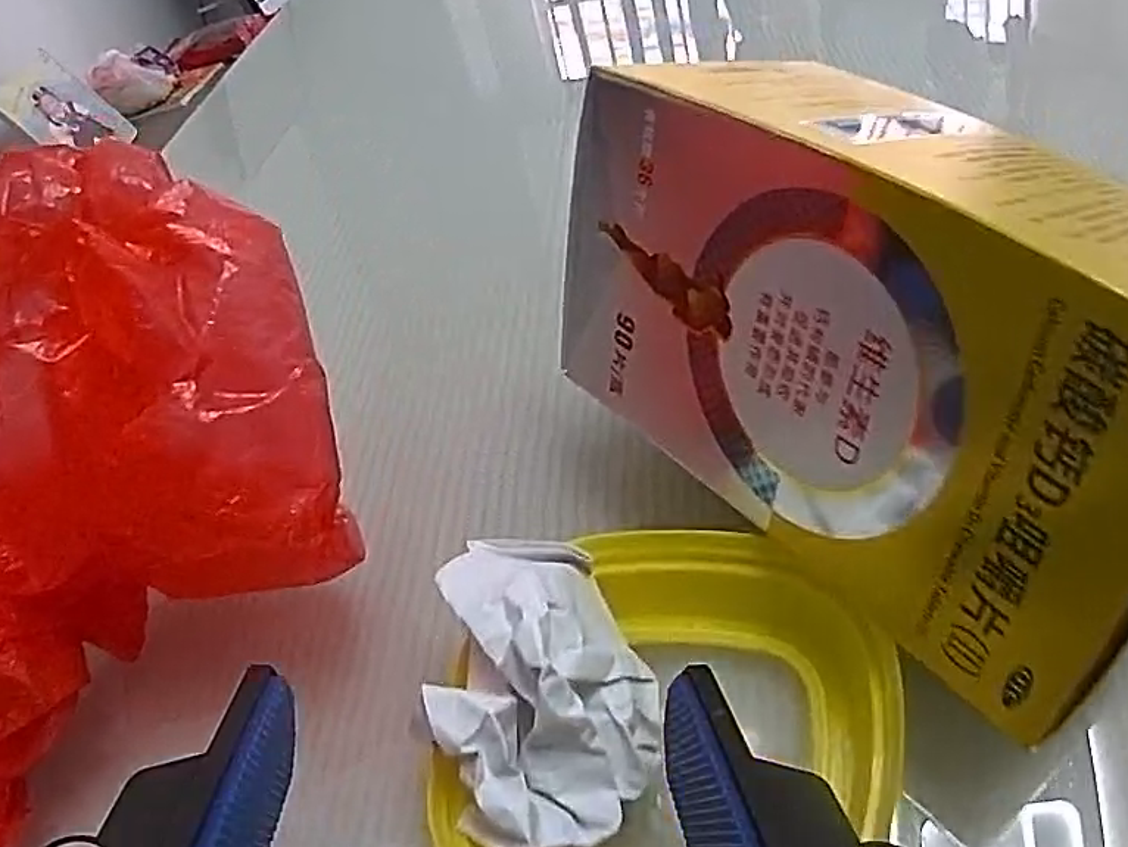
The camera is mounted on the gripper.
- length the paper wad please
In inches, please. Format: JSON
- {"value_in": 2.1}
